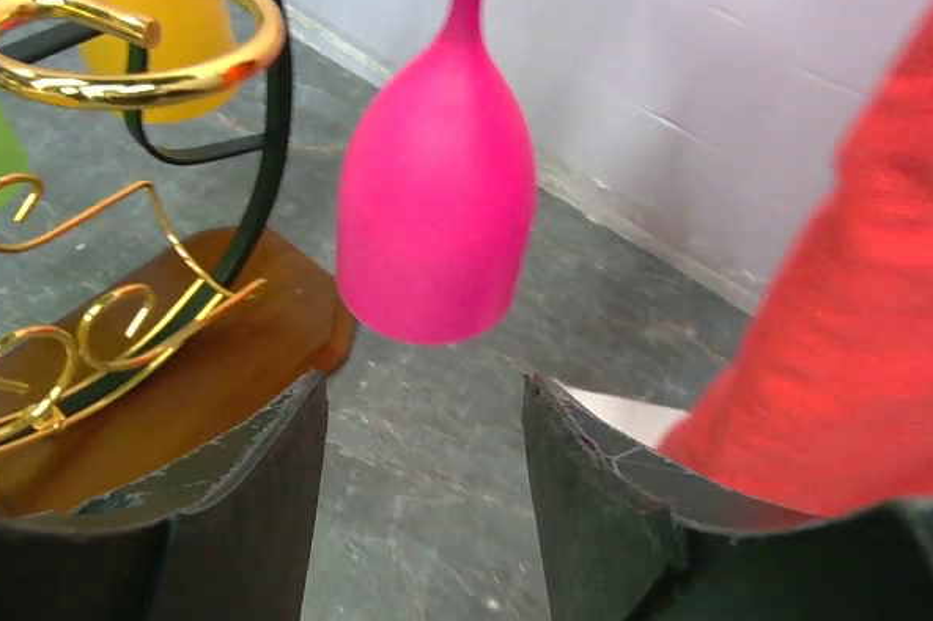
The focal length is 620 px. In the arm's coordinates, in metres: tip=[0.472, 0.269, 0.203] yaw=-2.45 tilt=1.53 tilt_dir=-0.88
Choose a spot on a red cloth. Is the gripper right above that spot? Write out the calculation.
Red cloth: pixel (817, 425)
Where the gripper would land: (381, 584)
Error right in the image ≈ 0.103 m
Error up in the image ≈ -0.003 m
Image right, in the arm's axes = (cos(yaw), sin(yaw)) = (cos(-2.45), sin(-2.45)) = (-0.770, -0.638)
Image up, in the arm's axes = (-sin(yaw), cos(yaw)) = (0.638, -0.770)
Move = error right * image right + error up * image up = 0.103 * (-0.770, -0.638) + (-0.003) * (0.638, -0.770) = (-0.081, -0.063) m
Goal = tip + move = (0.472, 0.269) + (-0.081, -0.063) = (0.391, 0.206) m
Distance to move = sqrt((-0.081)^2 + (-0.063)^2) = 0.103 m
Lined up (within 0.02 m)? 0.103 >= 0.02, so no
